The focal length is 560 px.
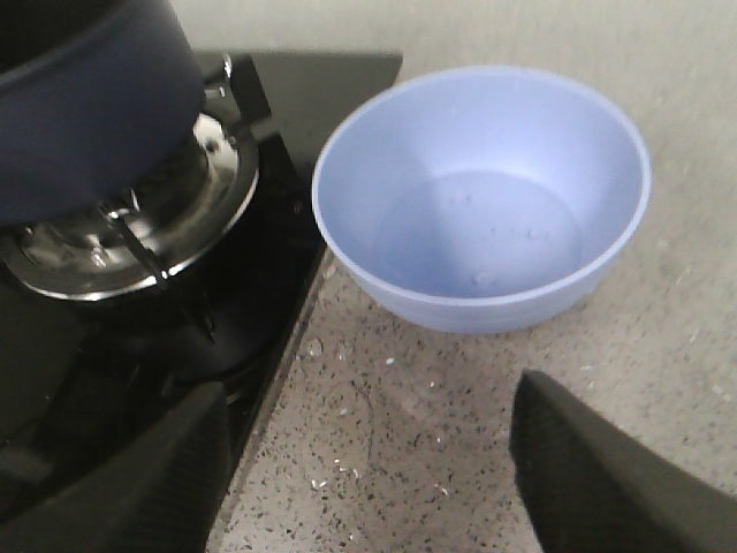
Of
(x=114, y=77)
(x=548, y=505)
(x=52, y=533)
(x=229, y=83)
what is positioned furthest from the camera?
(x=229, y=83)

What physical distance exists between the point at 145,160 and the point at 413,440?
0.191 m

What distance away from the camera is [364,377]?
0.920 ft

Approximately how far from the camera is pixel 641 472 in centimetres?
7.6

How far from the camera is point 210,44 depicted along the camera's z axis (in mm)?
502

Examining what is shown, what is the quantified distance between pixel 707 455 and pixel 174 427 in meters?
0.226

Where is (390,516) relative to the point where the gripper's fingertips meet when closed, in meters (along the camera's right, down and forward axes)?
(0.007, 0.075, 0.122)

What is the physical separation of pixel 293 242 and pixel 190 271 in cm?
6.2

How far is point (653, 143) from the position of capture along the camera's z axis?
340 mm

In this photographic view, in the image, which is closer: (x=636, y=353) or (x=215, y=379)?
(x=636, y=353)

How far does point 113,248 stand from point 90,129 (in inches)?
4.03

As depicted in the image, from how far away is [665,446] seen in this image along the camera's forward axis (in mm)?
238

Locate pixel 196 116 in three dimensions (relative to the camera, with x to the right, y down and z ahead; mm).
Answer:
(-99, -83, 317)

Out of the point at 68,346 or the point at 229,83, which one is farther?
the point at 229,83

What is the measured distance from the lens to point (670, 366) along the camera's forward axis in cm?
25.8

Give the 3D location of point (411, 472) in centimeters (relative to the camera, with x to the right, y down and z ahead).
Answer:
(1.7, 9.1, 24.9)

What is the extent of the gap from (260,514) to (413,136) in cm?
20.3

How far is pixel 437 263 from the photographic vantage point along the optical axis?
30.1 centimetres

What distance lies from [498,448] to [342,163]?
0.153 m

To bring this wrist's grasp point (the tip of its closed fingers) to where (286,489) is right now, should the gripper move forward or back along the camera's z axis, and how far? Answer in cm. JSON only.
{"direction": "forward", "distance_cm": 13.7}

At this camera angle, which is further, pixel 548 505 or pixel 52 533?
pixel 548 505

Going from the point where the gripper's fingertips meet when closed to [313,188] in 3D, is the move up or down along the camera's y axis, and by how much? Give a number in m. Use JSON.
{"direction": "up", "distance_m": 0.067}

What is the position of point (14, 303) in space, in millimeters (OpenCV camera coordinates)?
(-216, 23, 342)

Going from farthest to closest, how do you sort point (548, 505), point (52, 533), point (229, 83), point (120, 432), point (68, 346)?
point (229, 83) → point (68, 346) → point (120, 432) → point (548, 505) → point (52, 533)

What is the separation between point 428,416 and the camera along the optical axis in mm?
262

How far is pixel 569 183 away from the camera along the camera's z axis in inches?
11.83

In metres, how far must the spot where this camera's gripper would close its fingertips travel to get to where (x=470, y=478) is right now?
0.145
